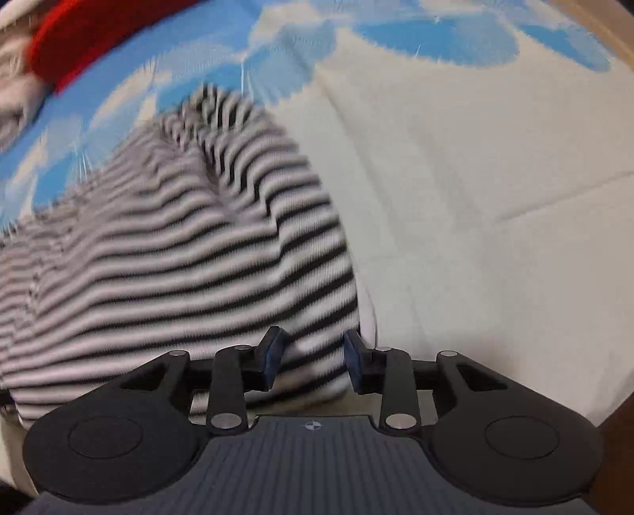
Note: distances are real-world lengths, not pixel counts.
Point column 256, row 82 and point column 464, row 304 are 31.9 centimetres apart.
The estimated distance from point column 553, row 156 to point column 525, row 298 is 15.8 centimetres.
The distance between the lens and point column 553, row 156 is 20.4 centimetres.
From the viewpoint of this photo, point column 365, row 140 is 23.7 centimetres away.
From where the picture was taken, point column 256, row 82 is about 29.8 centimetres away.
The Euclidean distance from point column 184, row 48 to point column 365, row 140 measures 42.5 centimetres.
